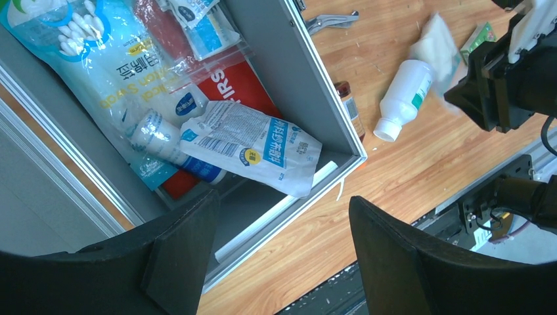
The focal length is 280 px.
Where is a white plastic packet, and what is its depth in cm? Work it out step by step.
Pixel: (254, 144)
Edges: (189, 119), (315, 168)
Size in pixels = sqrt((315 - 189)^2 + (168 - 119)^2) = 135 px
True size: about 11.0 cm
Distance = focal length * true size / size in pixels = 280 * 11.0 / 135 = 22.8 cm
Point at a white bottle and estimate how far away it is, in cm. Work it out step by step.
Pixel: (408, 88)
Edges: (383, 139), (422, 62)
Size in pixels = sqrt((422 - 383)^2 + (139 - 62)^2) = 86 px
True size: about 10.3 cm
Distance = focal length * true size / size in pixels = 280 * 10.3 / 86 = 33.5 cm
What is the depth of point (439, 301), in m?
0.062
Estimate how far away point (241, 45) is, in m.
0.263
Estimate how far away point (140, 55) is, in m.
0.214
